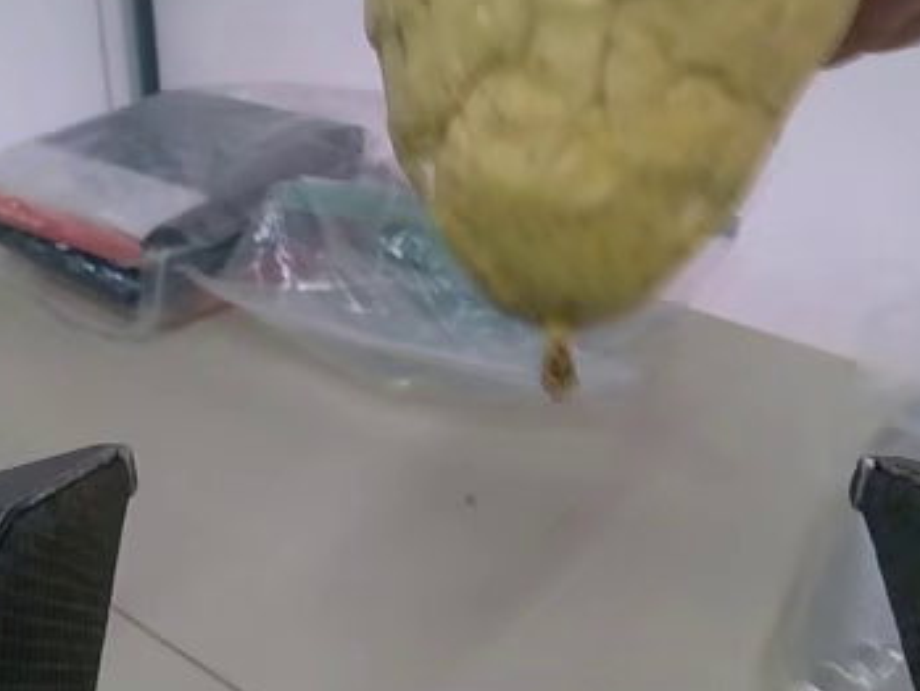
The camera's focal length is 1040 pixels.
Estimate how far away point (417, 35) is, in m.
0.13
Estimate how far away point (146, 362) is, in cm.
57.5
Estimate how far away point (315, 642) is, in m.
0.40
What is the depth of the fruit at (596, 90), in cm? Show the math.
True size: about 5.2 cm
Opposite edges: (386, 90), (802, 90)
Size in pixels = 802 - 386 = 416 px
Depth = focal length * true size / size in pixels = 1040 * 5.2 / 416 = 13.0 cm
